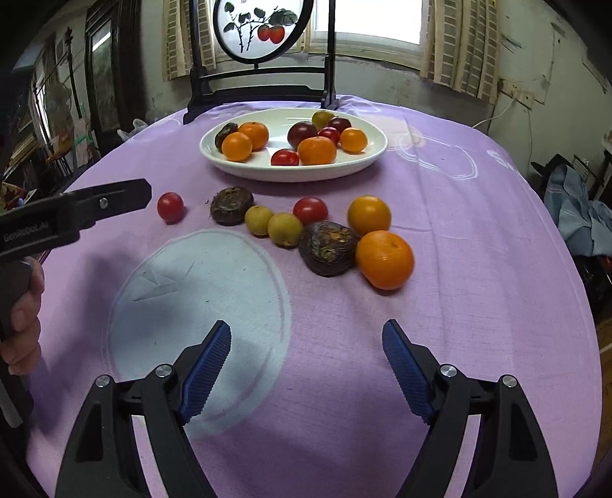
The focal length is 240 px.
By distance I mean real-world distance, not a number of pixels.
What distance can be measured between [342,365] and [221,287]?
102 mm

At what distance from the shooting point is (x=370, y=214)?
179 mm

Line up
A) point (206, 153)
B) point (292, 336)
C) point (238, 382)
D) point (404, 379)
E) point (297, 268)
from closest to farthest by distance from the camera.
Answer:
1. point (404, 379)
2. point (238, 382)
3. point (292, 336)
4. point (297, 268)
5. point (206, 153)

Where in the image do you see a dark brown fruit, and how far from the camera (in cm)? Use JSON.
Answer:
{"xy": [328, 248], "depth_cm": 16.3}

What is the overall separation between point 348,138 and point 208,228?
0.211 metres

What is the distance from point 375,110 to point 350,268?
448 millimetres

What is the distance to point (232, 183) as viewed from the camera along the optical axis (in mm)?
255

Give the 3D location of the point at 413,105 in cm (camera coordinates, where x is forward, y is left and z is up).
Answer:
(83.4, -49.2, 71.6)

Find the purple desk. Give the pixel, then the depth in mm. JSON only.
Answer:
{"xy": [478, 245], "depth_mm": 192}

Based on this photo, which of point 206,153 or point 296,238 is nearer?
point 296,238

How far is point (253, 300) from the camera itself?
16.1 cm

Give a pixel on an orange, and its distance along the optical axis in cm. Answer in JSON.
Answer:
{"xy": [385, 259], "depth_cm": 14.8}

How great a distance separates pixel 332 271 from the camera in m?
0.166

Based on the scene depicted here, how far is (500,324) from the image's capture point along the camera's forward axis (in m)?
0.138

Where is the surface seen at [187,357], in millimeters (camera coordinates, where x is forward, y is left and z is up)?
(80, 48, -38)

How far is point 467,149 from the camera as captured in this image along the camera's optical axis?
1.102ft

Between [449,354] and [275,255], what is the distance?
150 mm

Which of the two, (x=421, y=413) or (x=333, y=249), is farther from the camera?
(x=333, y=249)

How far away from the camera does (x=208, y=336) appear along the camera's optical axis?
0.314 ft

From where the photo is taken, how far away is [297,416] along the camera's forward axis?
0.112 m
